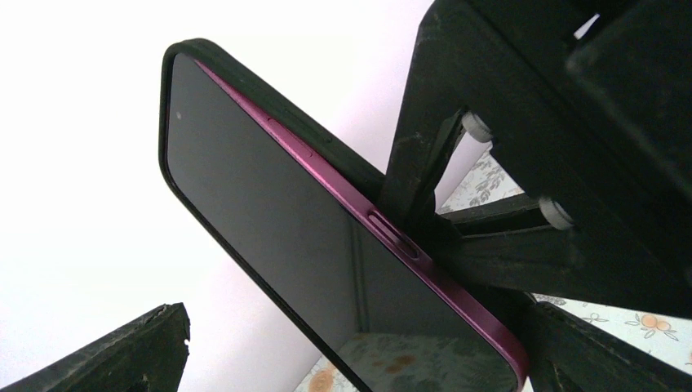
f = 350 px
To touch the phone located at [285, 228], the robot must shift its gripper 23 millimeters left, 12 millimeters up and 30 millimeters forward.
